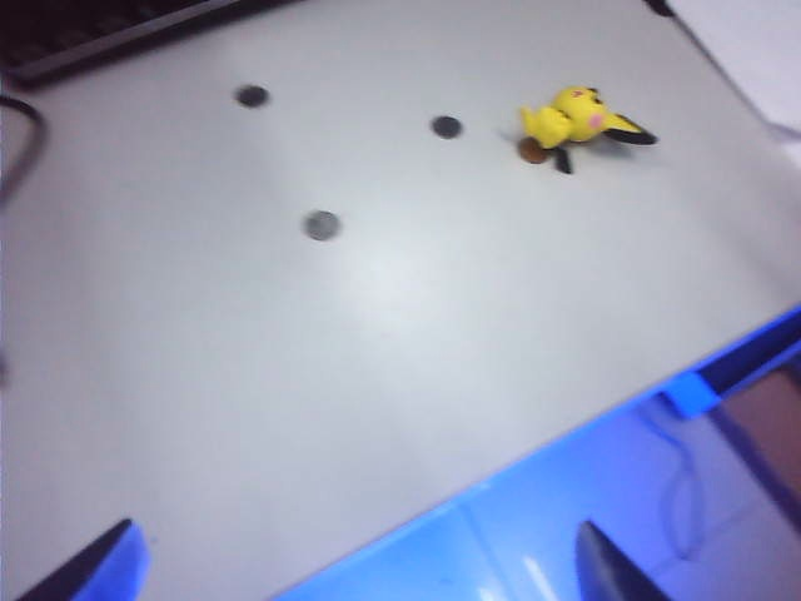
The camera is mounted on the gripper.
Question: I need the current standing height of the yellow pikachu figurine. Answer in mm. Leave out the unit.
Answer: 27

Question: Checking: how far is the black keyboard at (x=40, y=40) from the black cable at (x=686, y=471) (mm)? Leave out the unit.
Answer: 1091

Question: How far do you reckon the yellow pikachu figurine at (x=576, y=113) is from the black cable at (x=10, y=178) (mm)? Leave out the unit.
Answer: 299

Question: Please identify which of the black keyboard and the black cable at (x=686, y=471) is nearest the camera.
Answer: black keyboard

